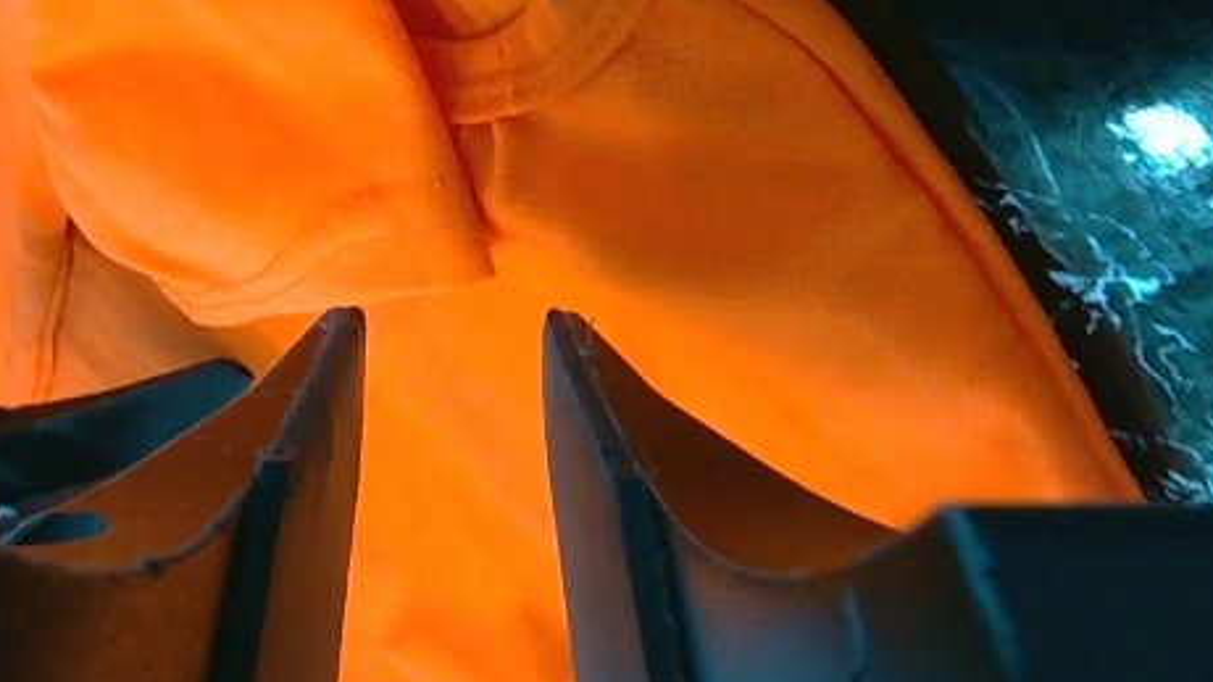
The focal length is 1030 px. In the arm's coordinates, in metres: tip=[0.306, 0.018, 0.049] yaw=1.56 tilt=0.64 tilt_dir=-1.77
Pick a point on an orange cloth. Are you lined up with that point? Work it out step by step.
Orange cloth: pixel (238, 14)
Spot straight below the gripper: (555, 219)
Offset right in the image ≈ -0.067 m
Offset up in the image ≈ 0.014 m
Image right, in the arm's axes = (cos(yaw), sin(yaw)) = (cos(1.56), sin(1.56)) = (0.011, 1.000)
Image up, in the arm's axes = (-sin(yaw), cos(yaw)) = (-1.000, 0.011)
Move = offset right × image right + offset up × image up = -0.067 × (0.011, 1.000) + 0.014 × (-1.000, 0.011) = (-0.015, -0.067) m
Goal = tip + move = (0.306, 0.018) + (-0.015, -0.067) = (0.291, -0.049) m
Distance to move = √((-0.015)² + (-0.067)²) = 0.069 m
Lined up (within 0.02 m)? 0.069 ≥ 0.02, so no
